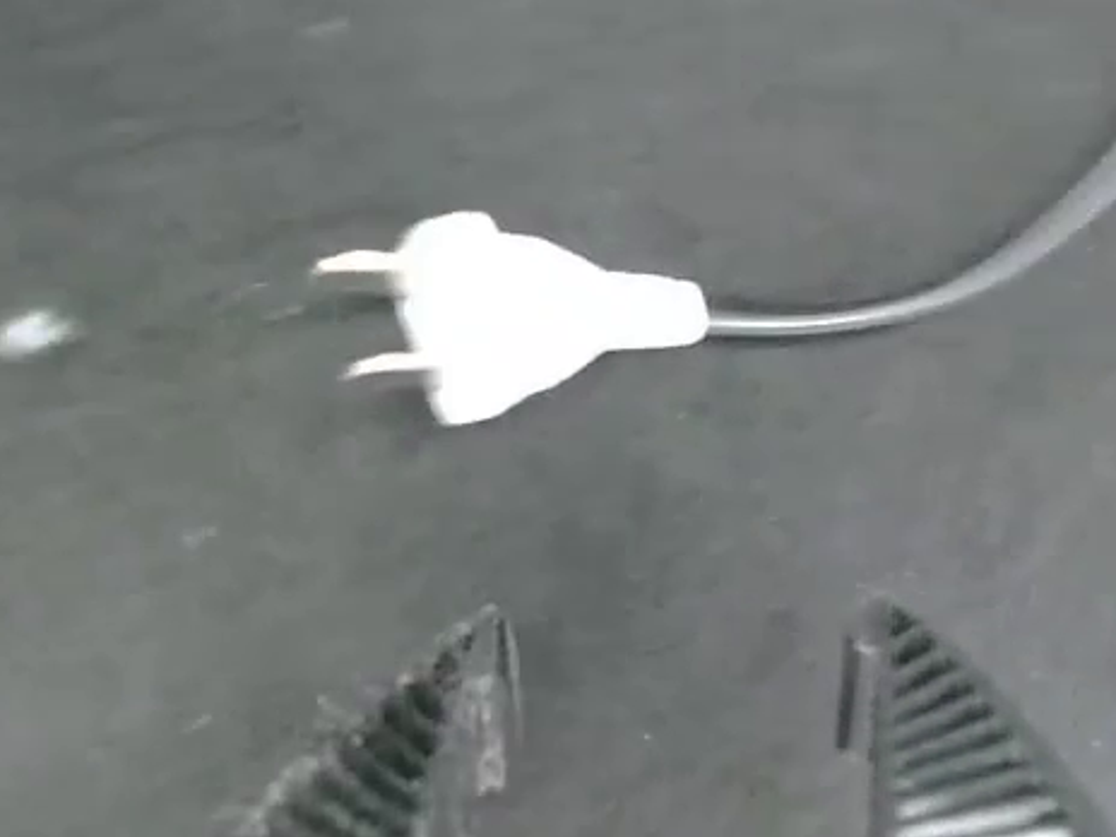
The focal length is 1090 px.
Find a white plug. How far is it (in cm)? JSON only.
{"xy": [506, 313], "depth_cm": 15.1}
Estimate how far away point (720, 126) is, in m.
0.157
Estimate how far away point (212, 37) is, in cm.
12.4
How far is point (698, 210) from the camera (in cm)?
16.0
